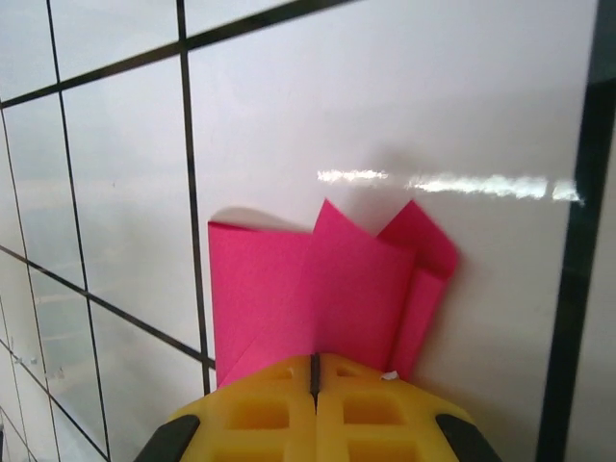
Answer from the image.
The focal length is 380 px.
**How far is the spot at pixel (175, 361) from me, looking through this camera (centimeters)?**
approximately 14.4 centimeters

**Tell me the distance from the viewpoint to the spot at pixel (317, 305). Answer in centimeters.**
approximately 8.9 centimeters

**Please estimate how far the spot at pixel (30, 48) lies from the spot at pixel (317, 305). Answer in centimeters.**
approximately 20.1 centimeters

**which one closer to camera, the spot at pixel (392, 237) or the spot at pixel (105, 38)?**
the spot at pixel (392, 237)

